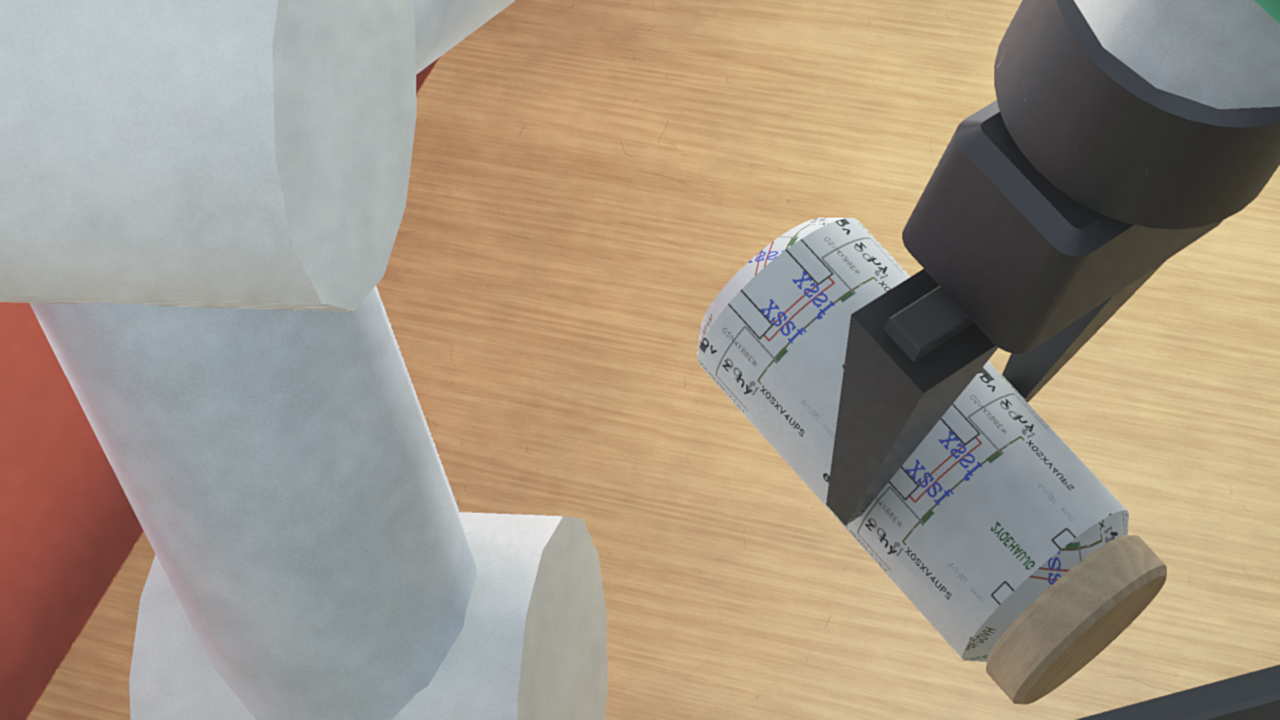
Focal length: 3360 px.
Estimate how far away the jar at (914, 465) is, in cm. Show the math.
Real size: about 6.0 cm
Edge pixels: (846, 529), (1006, 381)
Apparent size = sqrt((1006 - 846)^2 + (529 - 381)^2) = 218 px
Depth = focal length * real size / apparent size = 3360 * 6.0 / 218 = 92.5 cm
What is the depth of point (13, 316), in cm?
123.3
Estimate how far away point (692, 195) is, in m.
1.379
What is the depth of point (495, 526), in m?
0.980
